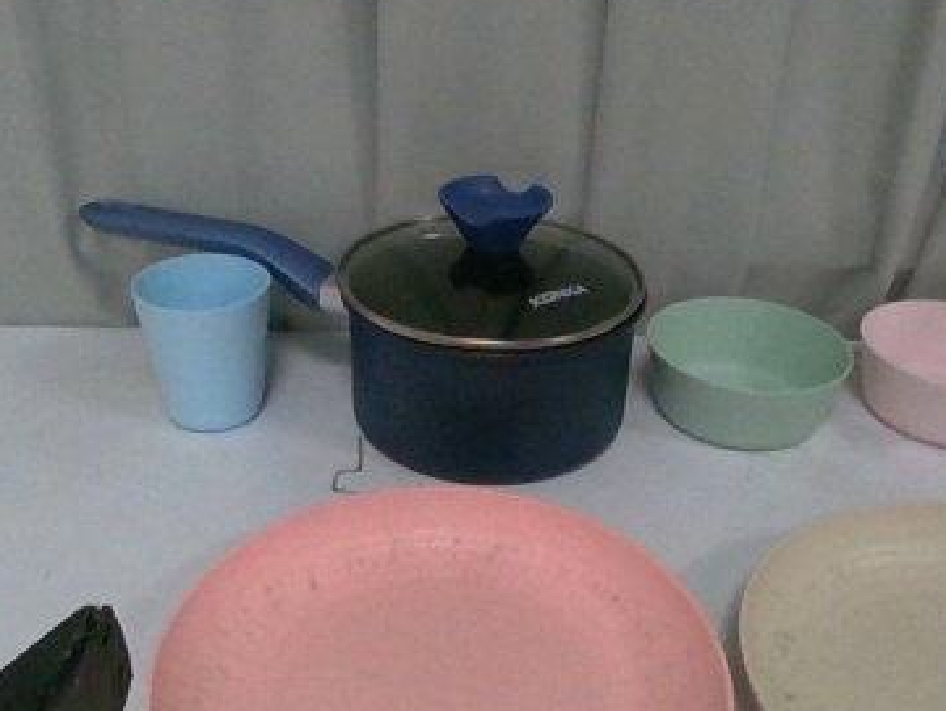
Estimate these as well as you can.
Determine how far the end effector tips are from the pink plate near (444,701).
34.8 cm.
